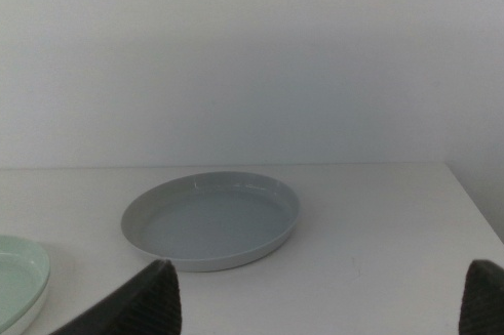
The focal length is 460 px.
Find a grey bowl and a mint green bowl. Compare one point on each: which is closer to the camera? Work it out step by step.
Grey bowl: pixel (212, 219), depth ~ 51.0 cm
Mint green bowl: pixel (7, 259), depth ~ 44.3 cm
Compare the depths: 44.3 < 51.0
Closer to the camera: mint green bowl
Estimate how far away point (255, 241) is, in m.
0.468
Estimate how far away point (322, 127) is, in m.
0.630
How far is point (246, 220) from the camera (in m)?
0.508
